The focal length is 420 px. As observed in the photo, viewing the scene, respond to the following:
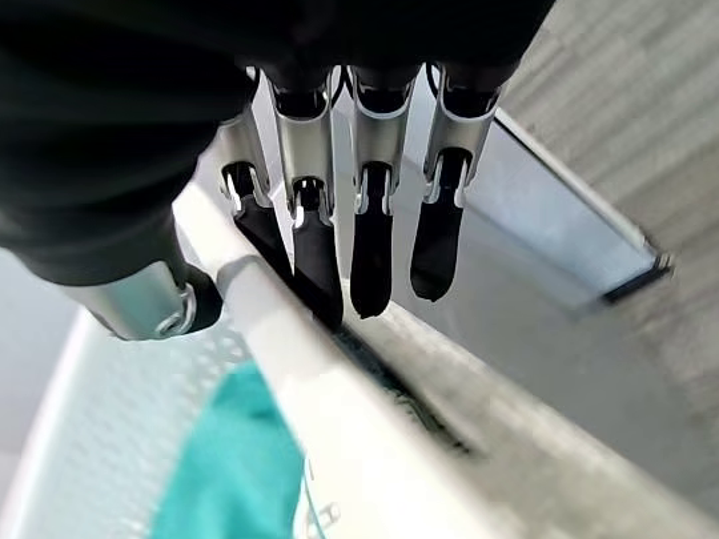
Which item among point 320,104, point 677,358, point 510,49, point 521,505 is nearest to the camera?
point 510,49

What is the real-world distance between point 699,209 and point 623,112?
331mm

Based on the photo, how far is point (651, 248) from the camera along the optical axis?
0.70 metres

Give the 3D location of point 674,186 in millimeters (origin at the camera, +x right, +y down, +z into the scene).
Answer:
(620, -162, 865)

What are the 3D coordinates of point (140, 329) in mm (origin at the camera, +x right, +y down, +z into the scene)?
(-50, 14, 93)

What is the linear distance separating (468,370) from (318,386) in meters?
0.08

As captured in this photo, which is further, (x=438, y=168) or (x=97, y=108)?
(x=438, y=168)

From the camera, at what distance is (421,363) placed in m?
0.13

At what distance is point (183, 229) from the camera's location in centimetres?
14.2

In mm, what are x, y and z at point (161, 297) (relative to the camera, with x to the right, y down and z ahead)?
(-43, 6, 90)

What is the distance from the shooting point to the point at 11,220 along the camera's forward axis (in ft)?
0.18

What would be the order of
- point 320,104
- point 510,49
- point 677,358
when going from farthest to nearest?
1. point 677,358
2. point 320,104
3. point 510,49

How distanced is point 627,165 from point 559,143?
21.7 cm

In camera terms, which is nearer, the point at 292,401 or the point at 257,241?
the point at 292,401

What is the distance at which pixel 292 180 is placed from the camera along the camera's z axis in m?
0.12

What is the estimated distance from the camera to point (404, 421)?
73 millimetres

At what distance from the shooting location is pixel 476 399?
0.13 m

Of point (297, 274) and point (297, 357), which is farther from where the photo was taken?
point (297, 274)

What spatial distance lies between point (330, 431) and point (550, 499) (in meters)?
0.10

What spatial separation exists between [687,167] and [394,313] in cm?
98.2

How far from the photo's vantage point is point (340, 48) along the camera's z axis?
0.187 ft

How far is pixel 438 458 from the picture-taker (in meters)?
0.07

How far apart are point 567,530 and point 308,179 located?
5.21 inches
